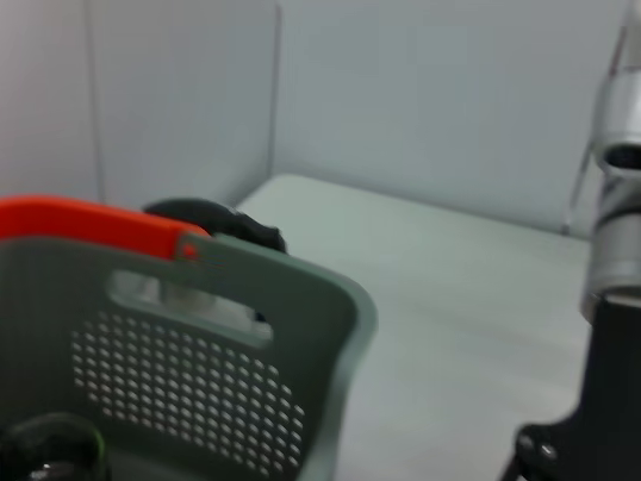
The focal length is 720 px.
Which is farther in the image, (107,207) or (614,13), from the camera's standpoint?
(614,13)

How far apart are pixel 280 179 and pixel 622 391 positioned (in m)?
0.64

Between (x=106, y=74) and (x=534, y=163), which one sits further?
(x=534, y=163)

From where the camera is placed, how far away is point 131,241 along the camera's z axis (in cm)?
43.0

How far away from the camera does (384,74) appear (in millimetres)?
866

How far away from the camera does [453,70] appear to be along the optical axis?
83.2 cm

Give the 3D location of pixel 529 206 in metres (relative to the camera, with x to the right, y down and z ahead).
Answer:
(0.245, -0.040, 0.866)

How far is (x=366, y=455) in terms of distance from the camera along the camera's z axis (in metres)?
0.53

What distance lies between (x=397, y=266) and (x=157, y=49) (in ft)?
1.07

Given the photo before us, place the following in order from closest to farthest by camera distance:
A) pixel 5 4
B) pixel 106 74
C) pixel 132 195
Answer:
pixel 5 4 → pixel 106 74 → pixel 132 195

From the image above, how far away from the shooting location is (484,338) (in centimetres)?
67.0

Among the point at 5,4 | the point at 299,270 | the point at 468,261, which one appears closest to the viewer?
the point at 299,270

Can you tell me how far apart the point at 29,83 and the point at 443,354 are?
0.40 m

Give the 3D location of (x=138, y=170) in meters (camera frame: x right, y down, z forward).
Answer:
(-0.167, -0.064, 0.662)

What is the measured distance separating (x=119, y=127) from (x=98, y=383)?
235 mm

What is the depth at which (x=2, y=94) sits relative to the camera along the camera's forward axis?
1.585ft

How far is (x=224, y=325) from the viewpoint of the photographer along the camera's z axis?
44.2 centimetres

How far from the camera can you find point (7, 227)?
43.2 cm

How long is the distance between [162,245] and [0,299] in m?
0.11

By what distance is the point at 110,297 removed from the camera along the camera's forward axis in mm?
453

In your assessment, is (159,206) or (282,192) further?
(282,192)

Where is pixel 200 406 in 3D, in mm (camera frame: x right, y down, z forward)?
(-77, 107, 466)

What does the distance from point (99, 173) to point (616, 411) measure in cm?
43.9
